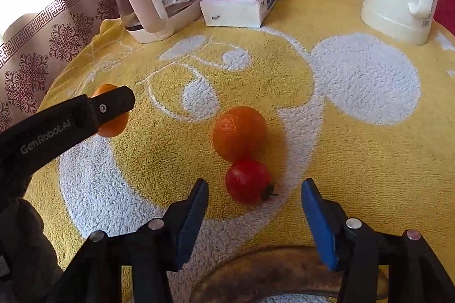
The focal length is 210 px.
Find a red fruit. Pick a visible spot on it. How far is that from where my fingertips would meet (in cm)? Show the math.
Where the fingertips would meet: pixel (254, 188), depth ≈ 12.9 cm
Red fruit: pixel (248, 183), depth ≈ 12.2 cm
Ahead = object depth - fingertip depth = 12.2 - 12.9 = -0.7 cm
Right of the fingertips ≈ -0.3 cm
Down from the fingertips ≈ -0.5 cm
Straight-line distance = sqrt(ahead^2 + right^2 + down^2) = sqrt((-0.7)^2 + (-0.3)^2 + (-0.5)^2) = 0.9 cm
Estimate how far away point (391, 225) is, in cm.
10.9
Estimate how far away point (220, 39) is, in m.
0.264
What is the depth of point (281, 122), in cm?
17.1
